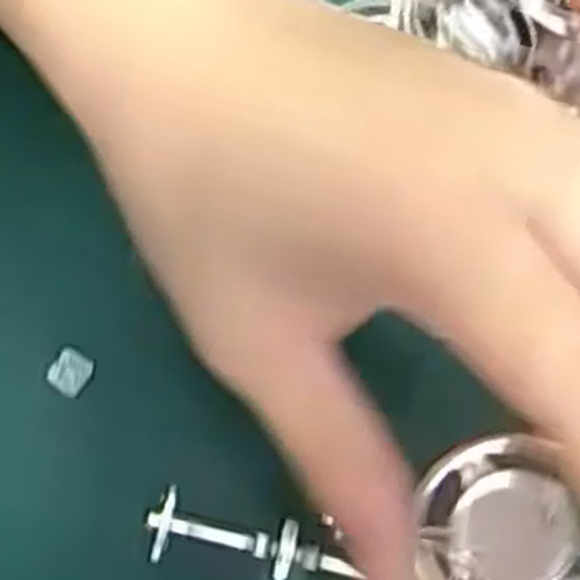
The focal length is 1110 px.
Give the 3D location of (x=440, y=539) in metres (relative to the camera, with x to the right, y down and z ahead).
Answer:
(0.029, 0.049, 0.215)

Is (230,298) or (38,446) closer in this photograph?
(230,298)

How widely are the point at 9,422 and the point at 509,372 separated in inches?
7.88

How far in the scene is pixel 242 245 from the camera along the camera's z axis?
0.647 feet

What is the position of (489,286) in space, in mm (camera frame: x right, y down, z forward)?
(32, 0, 182)

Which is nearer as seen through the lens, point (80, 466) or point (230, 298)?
point (230, 298)

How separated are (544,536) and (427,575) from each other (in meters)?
0.024

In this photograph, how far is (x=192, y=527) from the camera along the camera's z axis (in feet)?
0.926

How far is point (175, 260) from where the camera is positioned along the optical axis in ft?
0.690

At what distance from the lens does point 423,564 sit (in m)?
0.214

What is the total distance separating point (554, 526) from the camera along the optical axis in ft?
0.710

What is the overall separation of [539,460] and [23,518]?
0.589ft

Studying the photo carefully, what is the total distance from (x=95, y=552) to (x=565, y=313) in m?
0.197

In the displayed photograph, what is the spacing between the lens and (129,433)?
33.9 cm

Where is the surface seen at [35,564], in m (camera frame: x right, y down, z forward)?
(-0.078, 0.084, 0.330)

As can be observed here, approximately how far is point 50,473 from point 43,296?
5.5 centimetres

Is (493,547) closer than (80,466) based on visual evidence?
Yes

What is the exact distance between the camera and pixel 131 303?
0.342 m

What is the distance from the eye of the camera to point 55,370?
11.51 inches

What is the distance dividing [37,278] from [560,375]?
7.91 inches

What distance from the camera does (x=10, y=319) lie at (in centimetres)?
33.8
